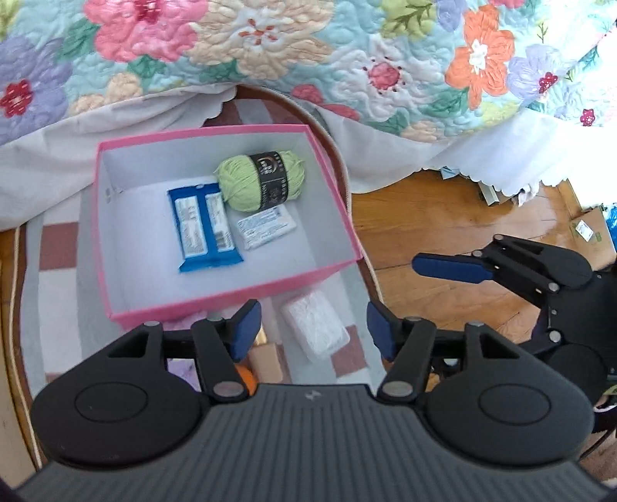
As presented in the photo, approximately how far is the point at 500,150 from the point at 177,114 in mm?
650

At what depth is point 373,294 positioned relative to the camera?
1.500ft

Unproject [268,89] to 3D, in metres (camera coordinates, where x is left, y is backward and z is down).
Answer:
(0.059, -0.359, -0.204)

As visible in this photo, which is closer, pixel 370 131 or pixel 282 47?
pixel 282 47

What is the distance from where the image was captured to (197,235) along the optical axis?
35.3 cm

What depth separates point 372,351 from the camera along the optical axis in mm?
413

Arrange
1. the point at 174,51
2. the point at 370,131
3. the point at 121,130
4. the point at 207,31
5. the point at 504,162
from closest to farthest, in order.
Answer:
the point at 207,31 < the point at 174,51 < the point at 121,130 < the point at 370,131 < the point at 504,162

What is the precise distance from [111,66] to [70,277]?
0.27m

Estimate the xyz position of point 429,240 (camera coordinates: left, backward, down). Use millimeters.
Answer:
(-253, -581, 7)

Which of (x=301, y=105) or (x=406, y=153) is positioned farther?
(x=406, y=153)

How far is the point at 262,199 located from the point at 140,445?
0.36 meters

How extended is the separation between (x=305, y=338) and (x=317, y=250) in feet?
0.42

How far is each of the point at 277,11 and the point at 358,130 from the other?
22.5 cm

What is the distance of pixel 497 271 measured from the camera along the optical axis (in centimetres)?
16.1

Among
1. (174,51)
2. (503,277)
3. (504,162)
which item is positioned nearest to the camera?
(503,277)

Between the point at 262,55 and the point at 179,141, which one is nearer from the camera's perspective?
the point at 262,55

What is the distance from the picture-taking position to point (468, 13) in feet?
0.81

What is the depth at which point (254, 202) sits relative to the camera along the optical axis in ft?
1.25

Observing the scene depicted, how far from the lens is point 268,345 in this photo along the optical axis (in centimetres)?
32.6

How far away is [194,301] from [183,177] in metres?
0.22

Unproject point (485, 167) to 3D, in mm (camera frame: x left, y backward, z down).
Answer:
(-412, -576, -167)

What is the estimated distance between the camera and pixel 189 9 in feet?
0.67

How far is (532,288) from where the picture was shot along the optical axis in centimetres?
14.0
